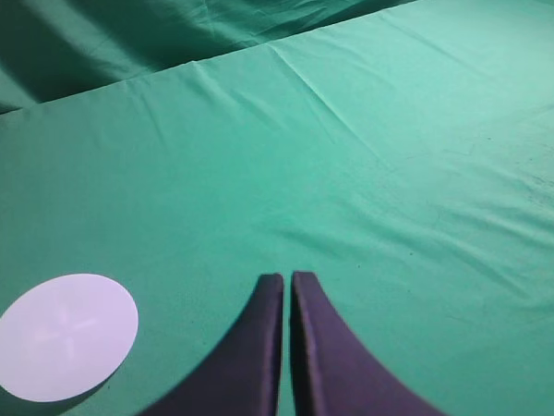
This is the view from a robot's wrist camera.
<question>Give the depth of the point at 535,36 relative to the camera. Measure in m. Round it.</question>
<answer>0.70 meters</answer>
<question>Where along the depth axis is the cloth at 401,166, counting from the camera? Measure in m. Round it.</question>
<answer>0.52 meters</answer>
<question>Let me check the distance from the plate at 64,336 to the cloth at 401,166. Measure in m. Round it.</question>
<answer>0.38 meters</answer>
<question>Which has the larger depth value, the plate at 64,336 or the point at 97,80?</question>
<answer>the point at 97,80</answer>
<question>What's the camera's distance to the point at 353,87? Measure in m. Round it.</question>
<answer>0.64 meters</answer>
<question>Which of the point at 548,147 and the point at 467,55 is at the greater distance from the camera?</question>
<answer>the point at 467,55</answer>
